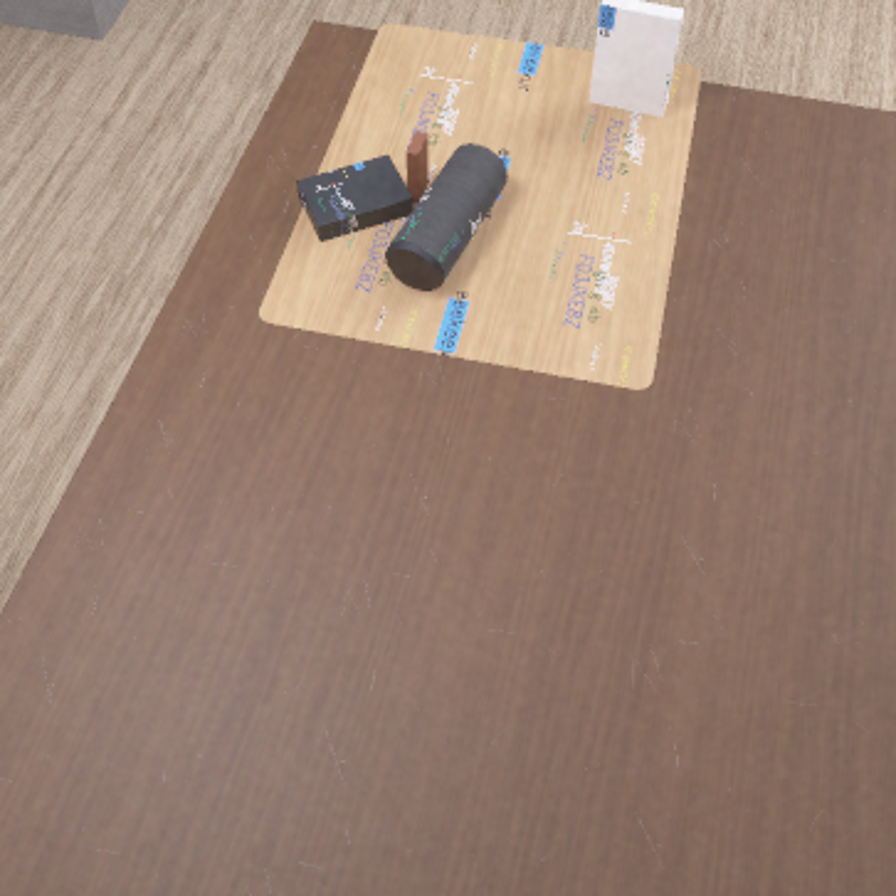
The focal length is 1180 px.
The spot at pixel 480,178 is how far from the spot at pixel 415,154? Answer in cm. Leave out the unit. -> 5.8
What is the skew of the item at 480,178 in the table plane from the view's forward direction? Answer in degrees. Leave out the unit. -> 26
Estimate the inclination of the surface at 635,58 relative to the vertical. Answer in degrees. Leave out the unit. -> 0
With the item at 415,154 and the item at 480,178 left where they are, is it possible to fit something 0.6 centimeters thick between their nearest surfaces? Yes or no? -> yes
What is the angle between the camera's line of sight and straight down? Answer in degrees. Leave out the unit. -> 33
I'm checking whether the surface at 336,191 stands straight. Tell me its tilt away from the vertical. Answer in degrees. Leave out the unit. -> 90
